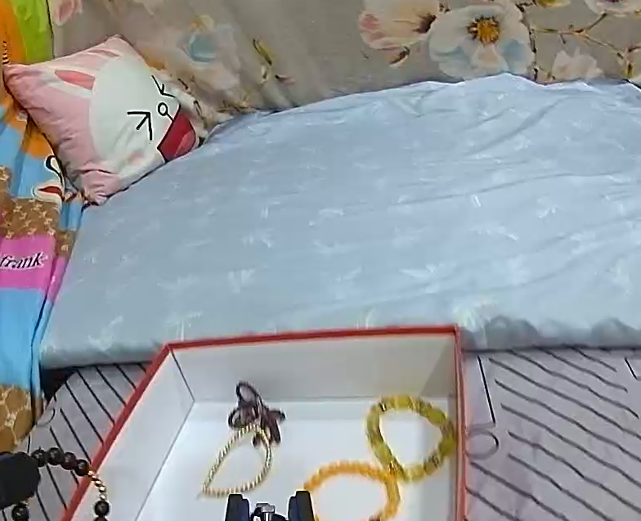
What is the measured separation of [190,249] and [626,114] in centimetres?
86.5

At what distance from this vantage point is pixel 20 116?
85.7cm

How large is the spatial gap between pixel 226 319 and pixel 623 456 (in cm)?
35.0

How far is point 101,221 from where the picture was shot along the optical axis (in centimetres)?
79.9

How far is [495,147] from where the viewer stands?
2.492 ft

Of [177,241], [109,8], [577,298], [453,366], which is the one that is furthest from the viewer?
[109,8]

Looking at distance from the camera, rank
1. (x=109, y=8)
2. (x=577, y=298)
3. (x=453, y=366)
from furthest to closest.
1. (x=109, y=8)
2. (x=577, y=298)
3. (x=453, y=366)

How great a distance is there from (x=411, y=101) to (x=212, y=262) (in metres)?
0.647

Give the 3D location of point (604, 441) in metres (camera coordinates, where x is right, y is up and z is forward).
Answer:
(0.201, -0.111, 0.296)

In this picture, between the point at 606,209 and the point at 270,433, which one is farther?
the point at 606,209

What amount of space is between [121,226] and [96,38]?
1.994ft

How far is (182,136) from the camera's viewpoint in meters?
1.091

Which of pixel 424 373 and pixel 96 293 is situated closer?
pixel 424 373

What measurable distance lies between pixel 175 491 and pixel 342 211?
393 millimetres

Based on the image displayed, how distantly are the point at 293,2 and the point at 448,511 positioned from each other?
1.019 metres

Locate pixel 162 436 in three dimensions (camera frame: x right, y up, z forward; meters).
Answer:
(-0.123, -0.134, 0.363)

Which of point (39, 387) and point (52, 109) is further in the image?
point (52, 109)

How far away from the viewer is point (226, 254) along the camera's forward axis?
1.882ft

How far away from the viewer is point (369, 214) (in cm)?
60.2

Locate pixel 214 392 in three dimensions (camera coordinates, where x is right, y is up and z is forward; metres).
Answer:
(-0.089, -0.109, 0.409)

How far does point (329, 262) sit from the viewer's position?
20.17 inches

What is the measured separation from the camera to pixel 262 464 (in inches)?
13.43

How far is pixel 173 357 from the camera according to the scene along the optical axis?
1.305ft
